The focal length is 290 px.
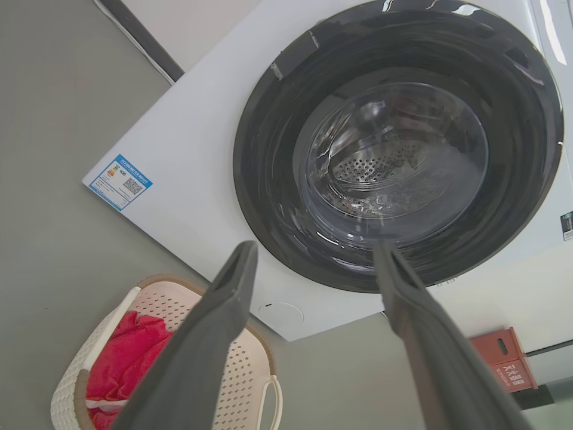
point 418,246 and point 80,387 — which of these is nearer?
point 80,387

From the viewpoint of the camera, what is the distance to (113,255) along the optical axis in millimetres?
551

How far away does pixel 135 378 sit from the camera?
0.432 metres

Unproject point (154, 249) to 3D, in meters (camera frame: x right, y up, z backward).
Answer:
(-0.264, -0.071, -0.615)

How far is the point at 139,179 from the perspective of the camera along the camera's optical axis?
0.511 m

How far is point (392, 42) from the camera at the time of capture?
0.312 meters

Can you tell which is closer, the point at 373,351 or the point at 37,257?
the point at 37,257

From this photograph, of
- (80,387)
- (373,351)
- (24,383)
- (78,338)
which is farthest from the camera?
(373,351)

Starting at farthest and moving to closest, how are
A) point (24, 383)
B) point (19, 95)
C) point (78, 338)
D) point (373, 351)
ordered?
1. point (373, 351)
2. point (19, 95)
3. point (78, 338)
4. point (24, 383)

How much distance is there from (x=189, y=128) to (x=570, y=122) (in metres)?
0.543

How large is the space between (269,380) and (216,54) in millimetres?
510

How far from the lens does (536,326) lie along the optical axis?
1.234 meters

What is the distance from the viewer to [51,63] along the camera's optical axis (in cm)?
62.8

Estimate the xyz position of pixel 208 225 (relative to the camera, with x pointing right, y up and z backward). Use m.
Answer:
(-0.142, -0.019, -0.549)

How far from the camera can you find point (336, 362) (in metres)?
0.909

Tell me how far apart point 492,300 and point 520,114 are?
1.171m

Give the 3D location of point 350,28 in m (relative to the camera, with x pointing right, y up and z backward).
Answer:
(0.070, 0.206, -0.307)

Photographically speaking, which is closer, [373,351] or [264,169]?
[264,169]

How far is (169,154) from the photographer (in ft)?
1.546

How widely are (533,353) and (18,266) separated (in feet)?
6.584

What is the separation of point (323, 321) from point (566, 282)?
111.5 centimetres

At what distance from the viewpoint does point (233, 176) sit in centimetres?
44.9

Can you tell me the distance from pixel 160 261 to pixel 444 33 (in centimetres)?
60.9
